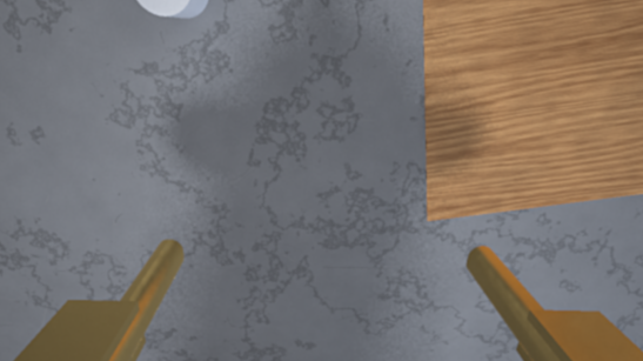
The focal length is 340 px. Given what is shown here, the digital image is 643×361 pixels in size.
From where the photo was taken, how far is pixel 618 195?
24.7 cm

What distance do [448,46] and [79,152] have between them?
24.1cm

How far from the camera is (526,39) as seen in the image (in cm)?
20.3

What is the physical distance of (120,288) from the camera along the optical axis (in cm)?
26.3

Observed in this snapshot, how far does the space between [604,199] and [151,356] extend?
1.226ft

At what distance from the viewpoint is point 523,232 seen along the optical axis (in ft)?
0.841

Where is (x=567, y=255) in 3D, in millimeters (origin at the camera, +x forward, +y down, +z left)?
(266, 55, -180)

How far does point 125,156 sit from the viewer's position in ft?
0.723

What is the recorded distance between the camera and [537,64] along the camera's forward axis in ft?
0.686

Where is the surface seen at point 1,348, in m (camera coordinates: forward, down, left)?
(0.284, 0.146, 0.279)

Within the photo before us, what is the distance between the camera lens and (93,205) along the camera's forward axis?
23.3 centimetres

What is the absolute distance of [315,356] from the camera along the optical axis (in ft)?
0.983

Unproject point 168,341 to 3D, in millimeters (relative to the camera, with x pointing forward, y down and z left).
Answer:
(287, 137, 131)

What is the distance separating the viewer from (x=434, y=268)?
0.874 feet

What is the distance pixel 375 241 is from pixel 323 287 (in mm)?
56

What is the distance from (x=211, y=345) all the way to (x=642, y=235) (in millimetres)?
341

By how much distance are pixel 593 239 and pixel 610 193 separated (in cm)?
3.7

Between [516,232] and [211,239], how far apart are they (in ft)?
0.725
